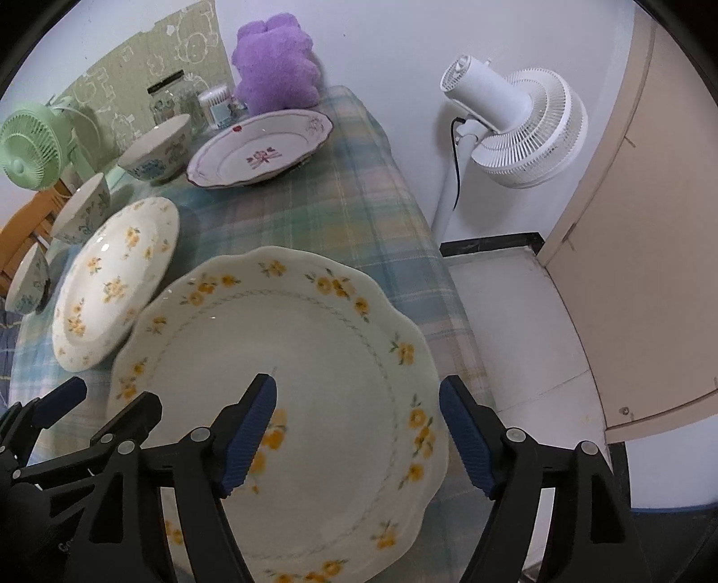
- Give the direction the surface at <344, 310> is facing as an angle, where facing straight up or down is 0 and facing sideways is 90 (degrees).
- Around 40 deg.
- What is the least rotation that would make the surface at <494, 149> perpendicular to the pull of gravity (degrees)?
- Around 62 deg.
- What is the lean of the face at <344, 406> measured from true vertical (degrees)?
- Around 76 deg.
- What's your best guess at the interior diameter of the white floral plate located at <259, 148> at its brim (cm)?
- Around 16.3 cm.
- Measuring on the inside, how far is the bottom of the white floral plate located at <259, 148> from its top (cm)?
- Around 2.7 cm.
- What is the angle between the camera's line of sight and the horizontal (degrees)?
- Around 59 deg.
